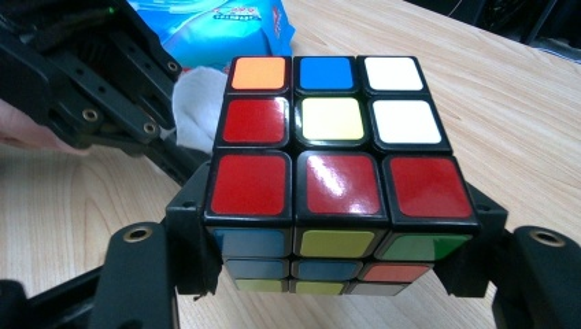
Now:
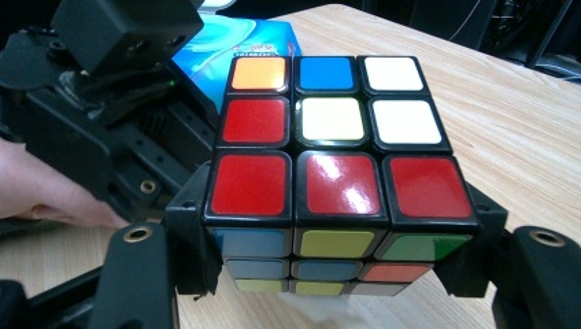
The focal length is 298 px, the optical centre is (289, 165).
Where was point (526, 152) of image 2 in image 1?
[513, 126]
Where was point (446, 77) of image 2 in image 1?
[436, 50]
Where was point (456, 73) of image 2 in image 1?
[448, 46]
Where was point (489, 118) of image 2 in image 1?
[478, 91]
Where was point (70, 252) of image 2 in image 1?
[37, 222]
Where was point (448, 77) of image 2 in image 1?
[439, 50]
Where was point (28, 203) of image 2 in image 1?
out of view
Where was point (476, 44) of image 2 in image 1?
[470, 25]
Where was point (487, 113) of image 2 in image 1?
[476, 86]
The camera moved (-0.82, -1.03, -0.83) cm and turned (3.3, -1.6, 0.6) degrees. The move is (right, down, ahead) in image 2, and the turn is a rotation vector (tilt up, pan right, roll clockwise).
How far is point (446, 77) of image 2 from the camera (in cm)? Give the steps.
Match in image 1: (436, 50)
Lens distortion: small
With the camera's turn undone = (436, 50) rotated by (-3.3, 1.6, -0.6) degrees = (442, 66)
Disparity in y = 66 - 77 = -11 px
Pixels from centre = 66 - 165 = -99 px
Depth = (focal length × move down - pixels from centre × move ahead) / disparity = (298 × (-1.03) - (-99) × (-0.83)) / (-11) = (-306.94 - 82.17) / (-11) = -389.11 / (-11) = 35.4 cm
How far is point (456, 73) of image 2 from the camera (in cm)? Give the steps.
Match in image 1: (448, 46)
Lens distortion: small
With the camera's turn undone = (448, 46) rotated by (-3.3, 1.6, -0.6) degrees = (454, 62)
Disparity in y = 62 - 73 = -11 px
Pixels from centre = 62 - 165 = -103 px
Depth = (focal length × move down - pixels from centre × move ahead) / disparity = (298 × (-1.03) - (-103) × (-0.83)) / (-11) = (-306.94 - 85.49) / (-11) = -392.43 / (-11) = 35.7 cm
